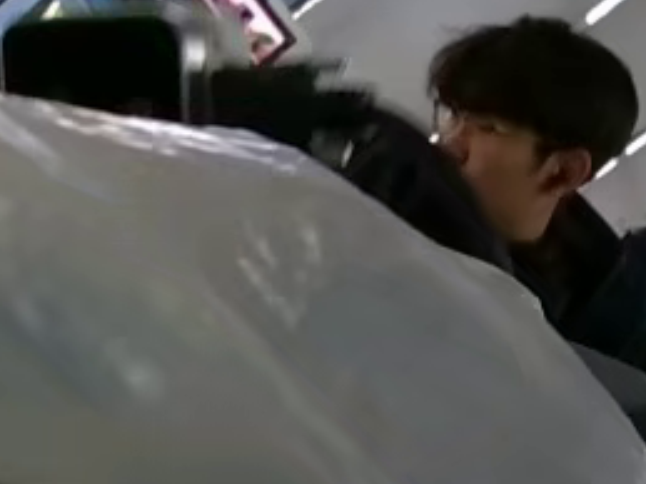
which farther pixel [510, 38] vs pixel [450, 263]: pixel [510, 38]
estimated 3D distance, pixel [178, 98] to pixel [530, 195] (centimeters): 85.9
pixel [178, 98] depth from viewpoint (centimeters): 20.8
distance from pixel [447, 56] to pixel [510, 38] (centimeters): 6.8
pixel [447, 56] depth estimate (centimeters): 103.2
